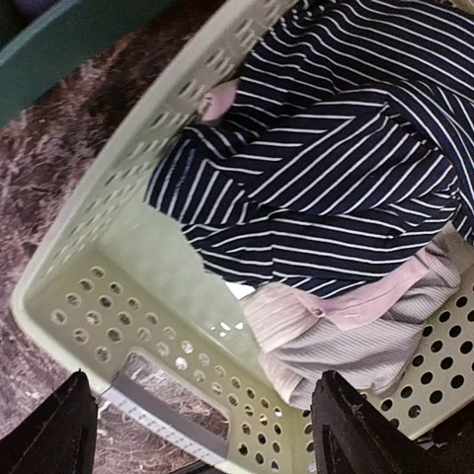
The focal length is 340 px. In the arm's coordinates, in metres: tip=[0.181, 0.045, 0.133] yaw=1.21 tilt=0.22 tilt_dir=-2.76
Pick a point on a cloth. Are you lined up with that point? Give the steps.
Cloth: at (372, 355)
Spot straight below the gripper: (229, 285)
Error right in the image ≈ 0.085 m
Error up in the image ≈ -0.038 m
Image right, in the arm's axes = (cos(yaw), sin(yaw)) = (cos(1.21), sin(1.21)) = (0.353, 0.936)
Image up, in the arm's axes = (-sin(yaw), cos(yaw)) = (-0.936, 0.353)
Move = error right × image right + error up × image up = 0.085 × (0.353, 0.936) + (-0.038) × (-0.936, 0.353) = (0.066, 0.066) m
Goal = tip + move = (0.181, 0.045) + (0.066, 0.066) = (0.247, 0.111) m
Distance to move = √(0.066² + 0.066²) = 0.093 m
Lined up (within 0.02 m)? 0.093 ≥ 0.02, so no
